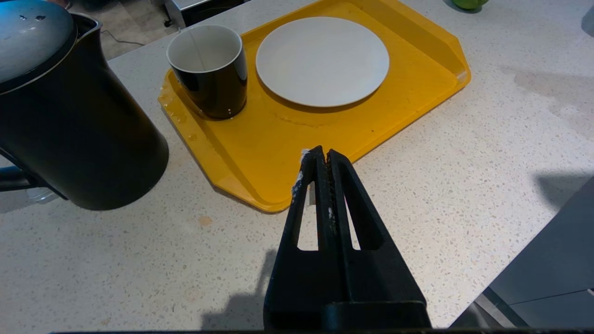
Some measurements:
If the photo were rotated 180 degrees, would the black mug be to the right or left of the kettle? Answer in JSON.

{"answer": "left"}

If you spun the picture half a turn, which of the kettle or the black mug would sit higher in the frame? Answer in JSON.

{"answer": "the kettle"}

Poking the black mug so it moves toward the image's vertical centre line: left or right side? Answer in JSON.

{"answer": "left"}

If you read the photo like a line of Hebrew text, does the kettle come before or after the middle? Answer in JSON.

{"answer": "after"}

Cropping away the lower part of the picture bit by bit, which of the kettle or the black mug is the last to remain? Answer in JSON.

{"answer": "the black mug"}

